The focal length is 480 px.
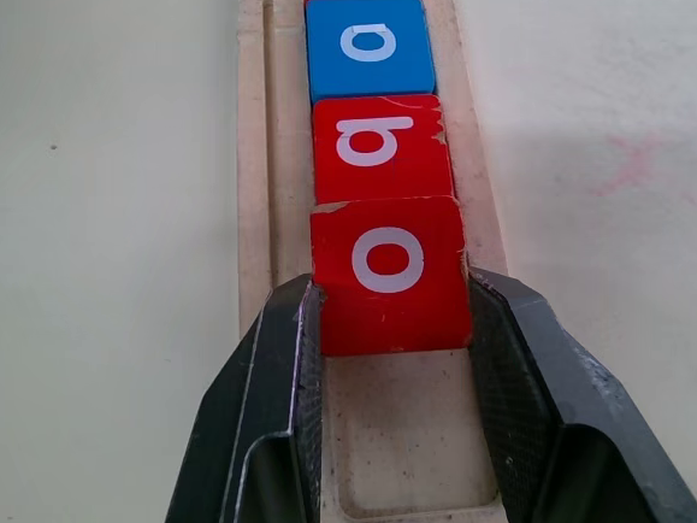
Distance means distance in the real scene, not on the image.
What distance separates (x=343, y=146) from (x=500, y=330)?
0.056 metres

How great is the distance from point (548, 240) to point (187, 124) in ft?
0.314

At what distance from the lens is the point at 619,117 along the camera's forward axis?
12.6cm

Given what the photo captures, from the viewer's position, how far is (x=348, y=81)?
0.380ft

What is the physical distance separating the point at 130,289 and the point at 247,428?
6.5cm

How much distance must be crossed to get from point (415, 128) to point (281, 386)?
0.232ft

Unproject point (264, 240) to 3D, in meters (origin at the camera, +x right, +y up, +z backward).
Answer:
(-0.019, 0.005, -0.109)

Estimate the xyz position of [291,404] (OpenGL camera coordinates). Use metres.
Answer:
(-0.007, -0.018, -0.061)

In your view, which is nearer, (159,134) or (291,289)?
(291,289)

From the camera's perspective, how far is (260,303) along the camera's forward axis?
0.105m

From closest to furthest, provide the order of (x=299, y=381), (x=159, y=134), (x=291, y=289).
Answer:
(x=299, y=381) → (x=291, y=289) → (x=159, y=134)

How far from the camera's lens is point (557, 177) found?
0.394ft

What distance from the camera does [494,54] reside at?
5.18 inches

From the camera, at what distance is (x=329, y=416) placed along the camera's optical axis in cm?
9.7

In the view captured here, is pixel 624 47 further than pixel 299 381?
Yes

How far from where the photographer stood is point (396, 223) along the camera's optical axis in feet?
0.308

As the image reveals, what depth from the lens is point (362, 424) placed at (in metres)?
0.097

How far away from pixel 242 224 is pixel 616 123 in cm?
10.2

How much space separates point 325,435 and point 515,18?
12.5cm

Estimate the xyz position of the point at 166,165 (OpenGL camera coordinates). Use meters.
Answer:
(-0.046, 0.024, -0.119)

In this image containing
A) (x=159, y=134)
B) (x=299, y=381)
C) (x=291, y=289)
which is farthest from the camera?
(x=159, y=134)

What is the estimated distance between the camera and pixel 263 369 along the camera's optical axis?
0.219 feet
